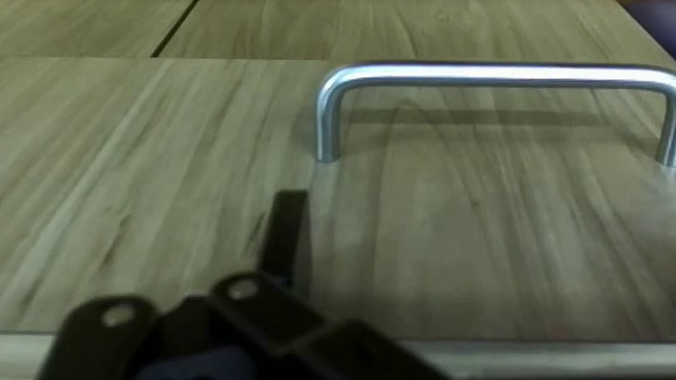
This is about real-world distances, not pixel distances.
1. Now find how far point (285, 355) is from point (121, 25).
Best guess: 600 millimetres.
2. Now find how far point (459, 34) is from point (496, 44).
Best guess: 40 millimetres.
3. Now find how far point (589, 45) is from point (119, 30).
Best guess: 419 millimetres.
